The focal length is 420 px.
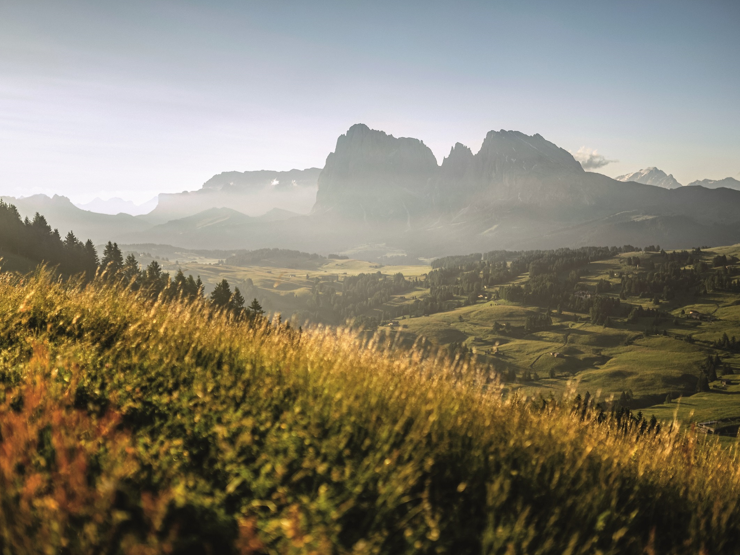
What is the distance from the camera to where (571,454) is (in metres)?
6.08

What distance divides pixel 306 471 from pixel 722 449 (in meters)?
10.1

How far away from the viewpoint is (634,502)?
5.66 m

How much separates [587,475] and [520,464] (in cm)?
103

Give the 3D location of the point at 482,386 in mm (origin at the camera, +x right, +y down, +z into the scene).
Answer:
(2494, 2424, 9368)

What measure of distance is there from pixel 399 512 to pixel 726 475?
22.3ft

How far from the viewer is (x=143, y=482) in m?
4.13

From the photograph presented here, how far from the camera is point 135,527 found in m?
3.68

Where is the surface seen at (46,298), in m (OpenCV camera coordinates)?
(-6.94, 0.46, 9.06)

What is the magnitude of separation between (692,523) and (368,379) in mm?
4638

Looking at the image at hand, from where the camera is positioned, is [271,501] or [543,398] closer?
[271,501]

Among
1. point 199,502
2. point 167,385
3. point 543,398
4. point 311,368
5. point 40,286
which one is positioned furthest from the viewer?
point 543,398

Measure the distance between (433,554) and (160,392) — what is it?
4.12m

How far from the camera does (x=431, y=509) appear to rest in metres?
4.62

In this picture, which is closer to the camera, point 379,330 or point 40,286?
point 40,286

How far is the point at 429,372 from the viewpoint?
9.54 metres

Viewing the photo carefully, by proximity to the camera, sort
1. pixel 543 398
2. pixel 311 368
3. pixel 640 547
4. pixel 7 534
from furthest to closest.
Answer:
pixel 543 398, pixel 311 368, pixel 640 547, pixel 7 534

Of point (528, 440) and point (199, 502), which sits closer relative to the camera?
point (199, 502)

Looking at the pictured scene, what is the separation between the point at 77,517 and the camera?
3.50 meters

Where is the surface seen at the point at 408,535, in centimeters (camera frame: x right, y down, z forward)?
(35, 238, 388)

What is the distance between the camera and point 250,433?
4825mm

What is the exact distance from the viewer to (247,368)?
677 centimetres

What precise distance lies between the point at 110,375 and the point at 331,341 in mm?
4562
